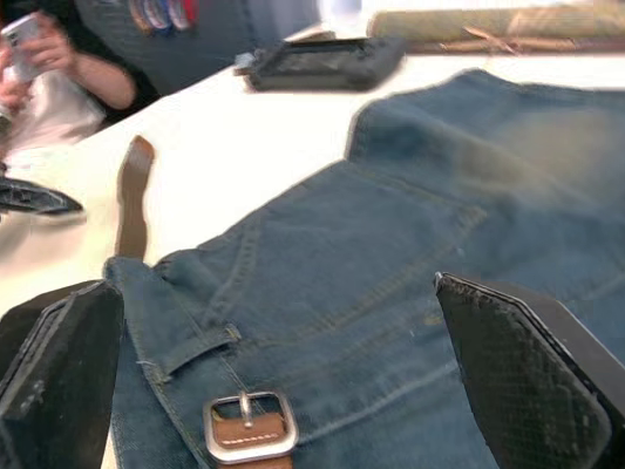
the buckle how wide
Answer in inches. Just the number.
1.7
